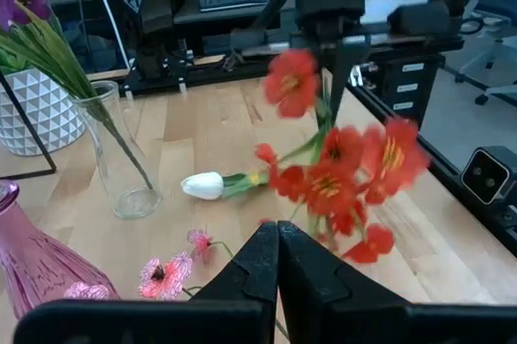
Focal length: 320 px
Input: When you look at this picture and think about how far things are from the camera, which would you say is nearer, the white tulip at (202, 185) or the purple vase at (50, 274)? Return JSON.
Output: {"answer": "purple vase"}
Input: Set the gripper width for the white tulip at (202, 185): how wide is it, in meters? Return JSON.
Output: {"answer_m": 0.028}
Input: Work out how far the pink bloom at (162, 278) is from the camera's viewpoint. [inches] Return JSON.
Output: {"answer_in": 7.7}
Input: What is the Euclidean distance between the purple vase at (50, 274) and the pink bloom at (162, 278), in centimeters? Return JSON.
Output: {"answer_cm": 8.3}
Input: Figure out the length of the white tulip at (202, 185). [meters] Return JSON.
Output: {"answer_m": 0.048}
